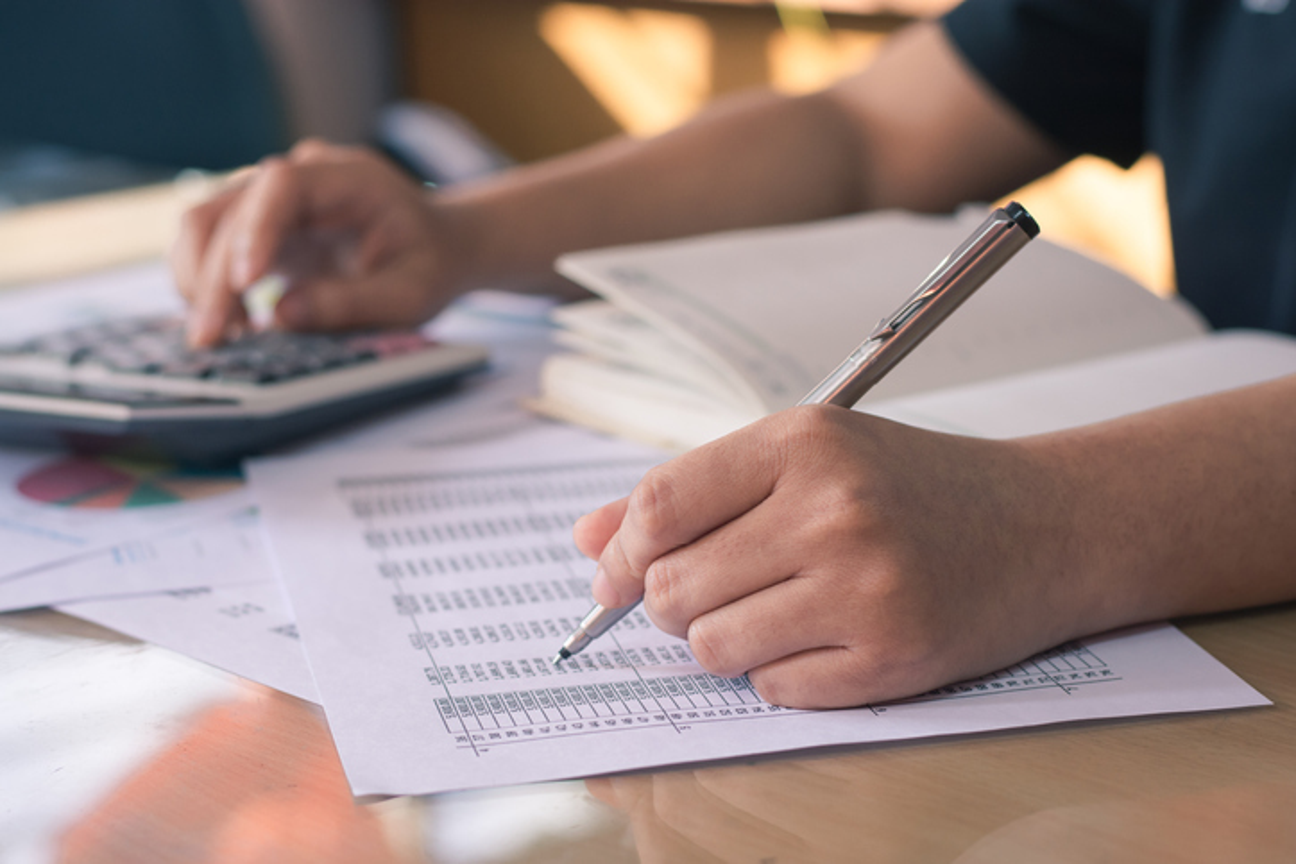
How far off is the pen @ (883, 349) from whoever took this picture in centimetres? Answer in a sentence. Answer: The camera is 33.4 cm from the pen @ (883, 349).
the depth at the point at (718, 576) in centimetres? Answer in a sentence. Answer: It's roughly 32.3 cm from the lens.
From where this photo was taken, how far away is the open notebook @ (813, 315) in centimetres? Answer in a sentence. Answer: I'd say 44.9 cm.
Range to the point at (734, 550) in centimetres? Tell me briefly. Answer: 32.3 cm or so.
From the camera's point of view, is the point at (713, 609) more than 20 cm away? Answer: Yes
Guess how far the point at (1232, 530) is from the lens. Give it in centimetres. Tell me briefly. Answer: 35.3 cm.
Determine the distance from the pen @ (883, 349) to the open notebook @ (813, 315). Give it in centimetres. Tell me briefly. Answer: Around 11.6 cm.
